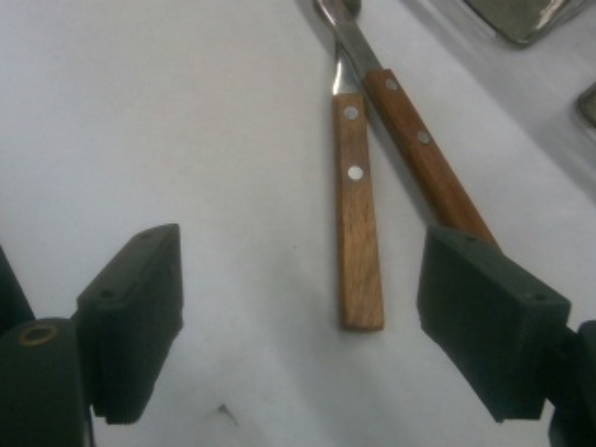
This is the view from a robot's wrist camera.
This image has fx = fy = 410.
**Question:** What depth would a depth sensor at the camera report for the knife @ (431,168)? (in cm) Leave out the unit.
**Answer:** 16.7

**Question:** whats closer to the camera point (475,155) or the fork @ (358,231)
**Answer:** fork @ (358,231)

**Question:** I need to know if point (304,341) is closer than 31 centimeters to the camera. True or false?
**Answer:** true

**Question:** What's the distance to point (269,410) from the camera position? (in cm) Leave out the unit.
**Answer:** 14.9

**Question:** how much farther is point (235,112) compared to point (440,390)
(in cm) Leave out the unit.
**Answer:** 2.7

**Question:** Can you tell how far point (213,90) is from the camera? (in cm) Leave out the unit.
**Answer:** 18.5

